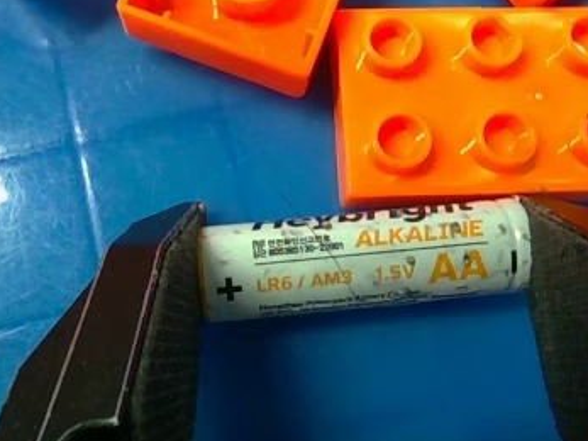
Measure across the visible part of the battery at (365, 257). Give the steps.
Physical size ≈ 1.4 cm
Edge pixels: (361, 213), (370, 306)
Size in the image = sqrt((370 - 361)^2 + (306 - 213)^2) = 93 px
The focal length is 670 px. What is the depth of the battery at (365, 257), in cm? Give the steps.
Distance from the camera = focal length * physical size / size in the image = 670 * 1.4 / 93 = 10.1 cm
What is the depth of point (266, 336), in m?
0.104
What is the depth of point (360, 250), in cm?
9.7
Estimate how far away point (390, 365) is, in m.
0.104
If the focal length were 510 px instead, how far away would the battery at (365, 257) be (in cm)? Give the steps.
Distance from the camera = focal length * physical size / size in the image = 510 * 1.4 / 93 = 7.7 cm
